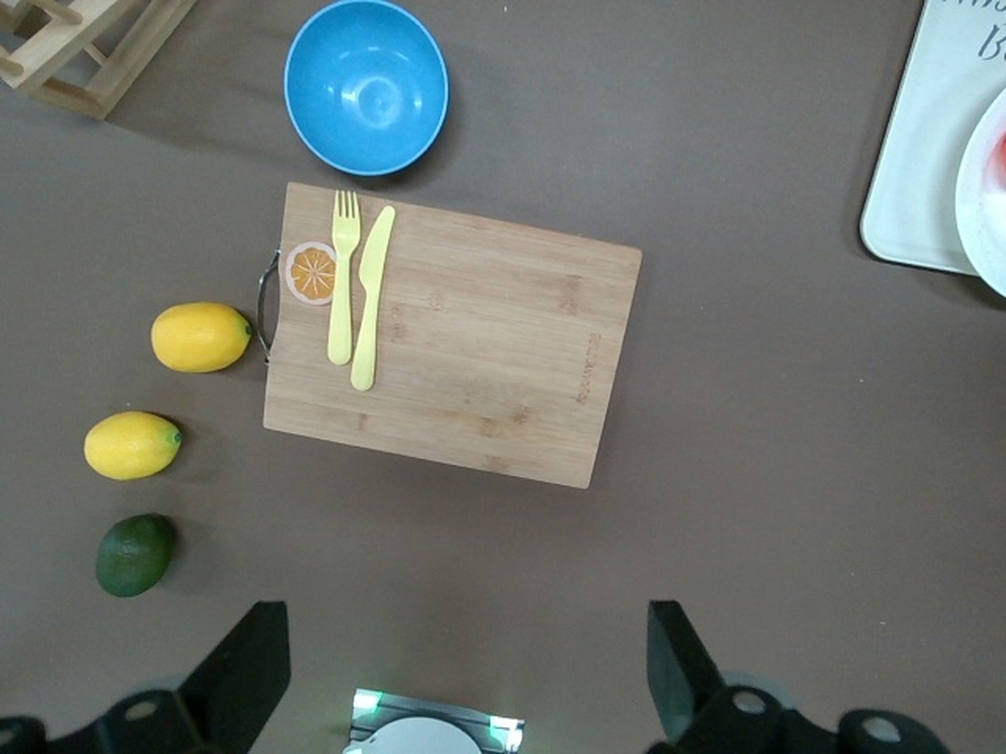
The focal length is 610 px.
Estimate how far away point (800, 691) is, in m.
0.662
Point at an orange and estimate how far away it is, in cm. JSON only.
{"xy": [312, 259], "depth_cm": 56.0}
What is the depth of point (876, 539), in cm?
62.2
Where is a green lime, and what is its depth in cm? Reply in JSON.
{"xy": [137, 545], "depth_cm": 59.5}
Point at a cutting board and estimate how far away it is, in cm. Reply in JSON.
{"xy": [505, 314], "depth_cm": 57.1}
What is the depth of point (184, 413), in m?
0.613
